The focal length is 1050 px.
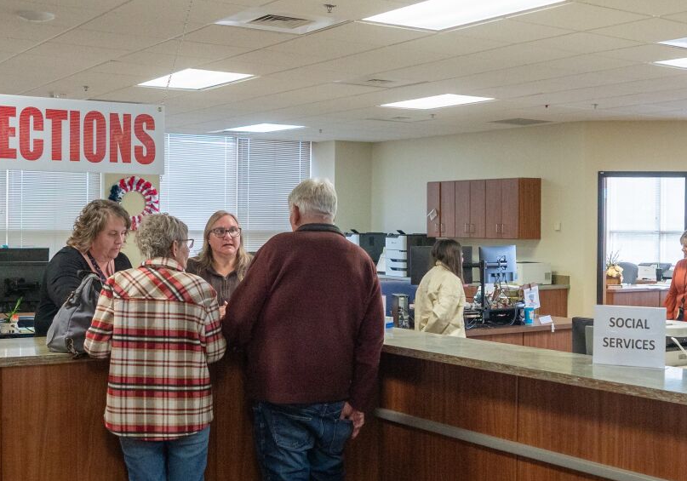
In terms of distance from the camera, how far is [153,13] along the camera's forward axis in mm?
6140

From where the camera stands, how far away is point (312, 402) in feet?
12.2

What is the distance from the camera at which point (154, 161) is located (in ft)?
17.2

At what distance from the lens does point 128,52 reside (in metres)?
7.51

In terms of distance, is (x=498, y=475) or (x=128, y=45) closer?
(x=498, y=475)

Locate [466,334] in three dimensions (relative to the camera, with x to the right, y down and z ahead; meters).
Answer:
(0.85, 0.64, 7.13)

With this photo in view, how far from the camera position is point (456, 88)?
30.1ft

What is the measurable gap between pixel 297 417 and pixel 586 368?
1078 mm

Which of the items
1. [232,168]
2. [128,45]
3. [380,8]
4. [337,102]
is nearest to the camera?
[380,8]

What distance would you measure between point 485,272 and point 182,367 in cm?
524

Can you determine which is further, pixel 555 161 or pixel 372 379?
pixel 555 161

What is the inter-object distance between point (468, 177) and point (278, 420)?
9663mm

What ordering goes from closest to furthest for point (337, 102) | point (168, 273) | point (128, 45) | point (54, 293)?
1. point (168, 273)
2. point (54, 293)
3. point (128, 45)
4. point (337, 102)

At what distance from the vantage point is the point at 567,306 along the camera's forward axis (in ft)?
37.8

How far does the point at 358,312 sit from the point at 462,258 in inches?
176

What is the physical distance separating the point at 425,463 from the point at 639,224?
27.5 feet

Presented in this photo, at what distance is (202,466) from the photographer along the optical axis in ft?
12.1

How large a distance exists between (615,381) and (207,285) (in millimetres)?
1423

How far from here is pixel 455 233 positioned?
13.1 metres

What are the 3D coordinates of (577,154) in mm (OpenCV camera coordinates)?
(2579, -941, 11557)

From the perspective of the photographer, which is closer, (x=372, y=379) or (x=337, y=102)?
(x=372, y=379)

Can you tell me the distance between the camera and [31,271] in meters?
7.82

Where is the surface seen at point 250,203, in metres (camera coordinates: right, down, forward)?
(-1.24, -0.49, 14.42)
